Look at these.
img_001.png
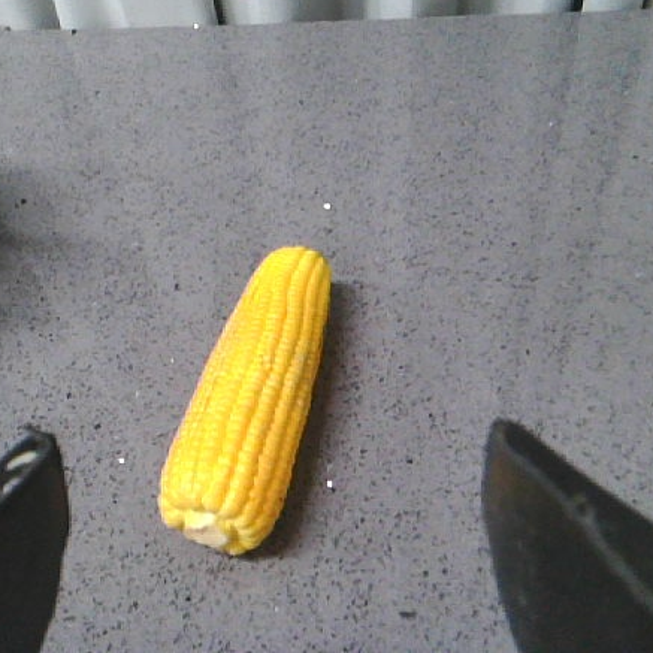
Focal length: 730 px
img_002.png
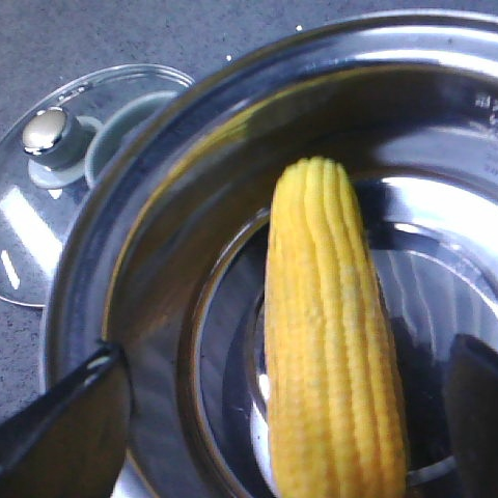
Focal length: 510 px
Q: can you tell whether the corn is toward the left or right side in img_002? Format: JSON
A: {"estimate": "right"}
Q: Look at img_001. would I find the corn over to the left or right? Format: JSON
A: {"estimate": "left"}
